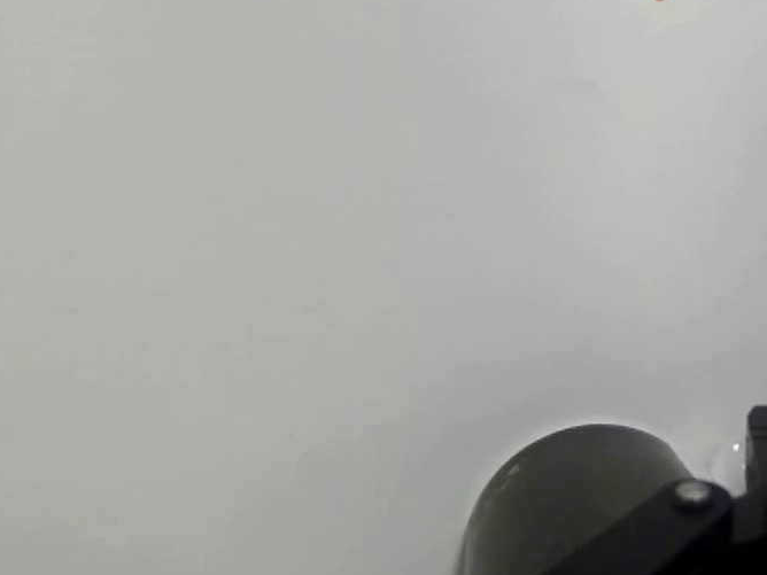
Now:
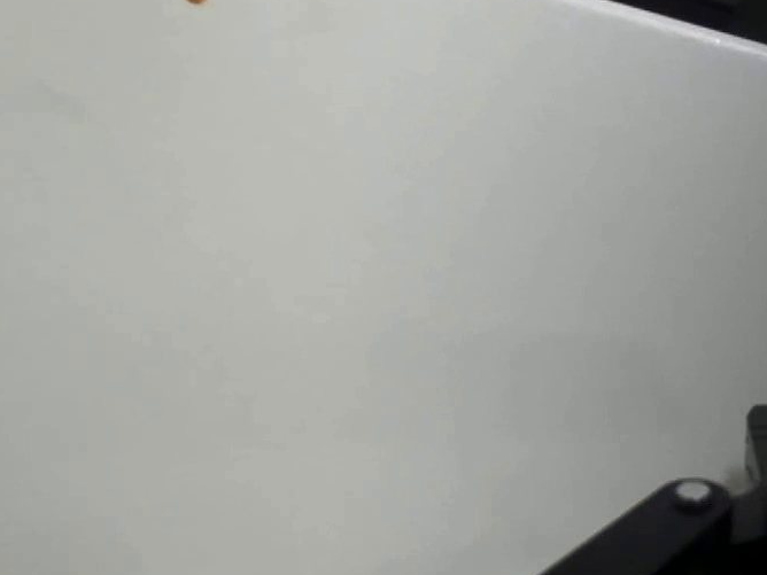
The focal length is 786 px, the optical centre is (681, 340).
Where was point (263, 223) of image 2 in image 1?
[721, 148]
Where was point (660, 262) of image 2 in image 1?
out of view
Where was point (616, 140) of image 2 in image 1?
out of view
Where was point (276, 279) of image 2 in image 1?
[733, 184]
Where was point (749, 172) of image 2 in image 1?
out of view
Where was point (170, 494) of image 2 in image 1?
[690, 334]
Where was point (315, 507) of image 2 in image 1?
out of view
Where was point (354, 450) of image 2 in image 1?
out of view
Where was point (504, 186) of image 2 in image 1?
out of view
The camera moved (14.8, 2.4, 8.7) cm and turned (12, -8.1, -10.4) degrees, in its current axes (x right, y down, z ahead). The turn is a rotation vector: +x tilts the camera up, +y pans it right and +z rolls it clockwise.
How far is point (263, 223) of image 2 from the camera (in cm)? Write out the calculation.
Same point in image 1: (721, 148)
Lens distortion: small
Corrected for the turn = (721, 148) rotated by (-12, 8.1, 10.4) degrees = (850, 334)
Shift in x = 850 - 263 = 587 px
Pixels from centre = 850 - 681 = 169 px
Depth = (focal length × move right - pixels from centre × move ahead) / shift = (786 × 14.8 - 169 × 8.7) / 587 = (11632.8 - 1470.3) / 587 = 10162.5 / 587 = 17.3 cm
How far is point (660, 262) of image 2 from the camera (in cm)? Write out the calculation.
Same point in image 1: out of view, so can't triangulate
Depth by eye ≈ 18.3 cm
